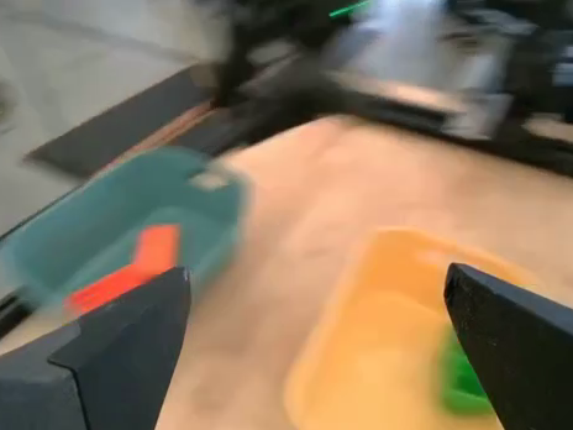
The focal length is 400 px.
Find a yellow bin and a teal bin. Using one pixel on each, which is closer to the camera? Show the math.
Yellow bin: at (362, 388), depth ≈ 32.8 cm
Teal bin: at (164, 189), depth ≈ 46.2 cm
Depths: 32.8 < 46.2
Answer: yellow bin
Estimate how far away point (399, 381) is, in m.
0.33
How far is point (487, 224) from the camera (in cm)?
48.9
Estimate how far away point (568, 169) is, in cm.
56.8
